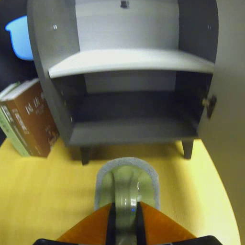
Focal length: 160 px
Prompt: How far from the camera would you say the table near (31, 201) is? [millimeters] A rough figure will do. Return JSON.
Response: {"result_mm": 336}

Prompt: Does pixel (210, 209) lie beyond 200 mm of the camera? Return JSON.
Response: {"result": true}

Prompt: How far does the camera sit from the cabinet near (127, 63)? [millimeters] A rough figure will do. Return JSON.
Response: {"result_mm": 270}

Prompt: Tell me which of pixel (191, 45) and pixel (10, 139) is more distant from the lens. Return JSON.
Response: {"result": "pixel (10, 139)"}

Prompt: Could you estimate how far pixel (155, 125) is from the camera? [millimeters] A rough figure will do. Return JSON.
Response: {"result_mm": 428}

